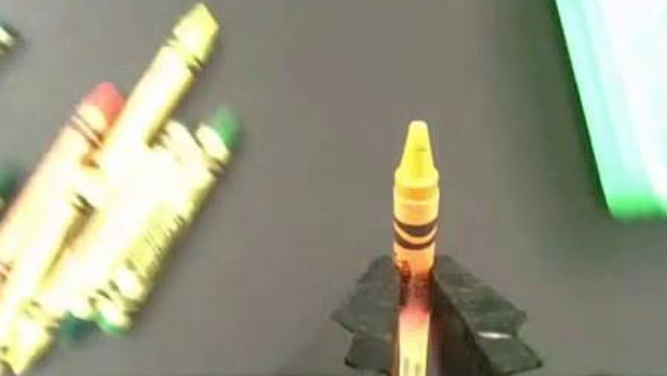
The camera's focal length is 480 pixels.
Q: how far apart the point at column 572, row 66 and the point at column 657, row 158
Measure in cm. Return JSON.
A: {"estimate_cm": 7.9}
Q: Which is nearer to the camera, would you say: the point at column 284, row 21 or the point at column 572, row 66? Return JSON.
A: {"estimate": "point at column 572, row 66"}
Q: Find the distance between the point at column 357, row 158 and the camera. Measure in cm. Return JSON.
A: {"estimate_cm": 19.1}
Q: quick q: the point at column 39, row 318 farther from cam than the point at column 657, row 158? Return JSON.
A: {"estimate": true}
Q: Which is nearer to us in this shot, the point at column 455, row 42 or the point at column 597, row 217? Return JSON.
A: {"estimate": "point at column 597, row 217"}
